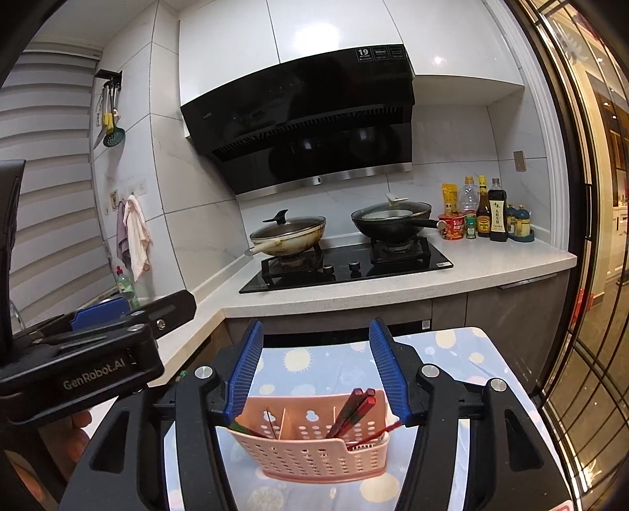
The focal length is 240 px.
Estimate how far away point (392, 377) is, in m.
0.087
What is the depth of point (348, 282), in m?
0.775
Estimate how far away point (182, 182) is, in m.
0.812
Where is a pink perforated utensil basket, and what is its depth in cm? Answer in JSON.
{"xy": [300, 456], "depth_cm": 21.5}
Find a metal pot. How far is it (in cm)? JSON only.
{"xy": [291, 236], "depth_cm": 87.5}
